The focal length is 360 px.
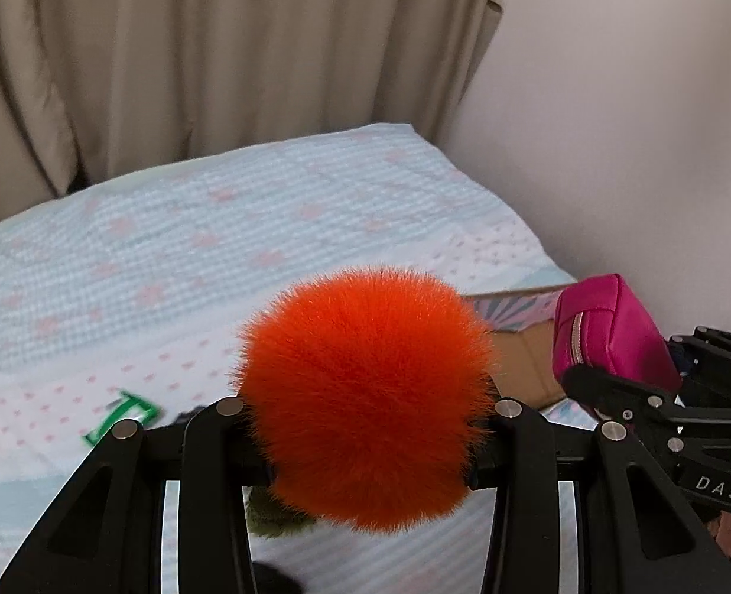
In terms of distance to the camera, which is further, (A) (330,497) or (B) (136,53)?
(B) (136,53)

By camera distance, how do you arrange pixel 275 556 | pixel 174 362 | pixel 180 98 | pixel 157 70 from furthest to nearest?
pixel 180 98 → pixel 157 70 → pixel 174 362 → pixel 275 556

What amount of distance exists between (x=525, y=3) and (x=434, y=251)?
679 mm

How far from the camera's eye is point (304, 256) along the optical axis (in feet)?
1.950

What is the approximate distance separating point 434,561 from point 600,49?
96.2 centimetres

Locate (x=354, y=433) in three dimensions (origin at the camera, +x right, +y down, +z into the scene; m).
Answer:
(-0.002, 0.029, 0.074)

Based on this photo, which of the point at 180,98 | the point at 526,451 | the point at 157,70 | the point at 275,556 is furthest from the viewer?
the point at 180,98

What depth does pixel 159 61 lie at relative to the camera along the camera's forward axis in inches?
20.71

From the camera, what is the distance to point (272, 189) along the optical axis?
2.119 feet

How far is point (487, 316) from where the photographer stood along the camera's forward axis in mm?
525

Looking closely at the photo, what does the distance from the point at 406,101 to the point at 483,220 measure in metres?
0.485

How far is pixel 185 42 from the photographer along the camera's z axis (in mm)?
552

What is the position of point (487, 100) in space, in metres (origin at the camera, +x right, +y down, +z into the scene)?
(0.337, -0.530, 0.858)

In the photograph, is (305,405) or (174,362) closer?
(305,405)

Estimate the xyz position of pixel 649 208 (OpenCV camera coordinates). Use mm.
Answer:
(620, -170, 601)

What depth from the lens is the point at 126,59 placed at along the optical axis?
0.459 m

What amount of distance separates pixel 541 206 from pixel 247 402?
0.946 meters

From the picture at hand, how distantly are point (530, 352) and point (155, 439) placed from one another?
1.868 ft

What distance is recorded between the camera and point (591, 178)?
702 millimetres

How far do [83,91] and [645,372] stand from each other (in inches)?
36.84

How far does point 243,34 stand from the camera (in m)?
0.584

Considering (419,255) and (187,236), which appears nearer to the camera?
(187,236)

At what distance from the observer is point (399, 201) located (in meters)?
0.716
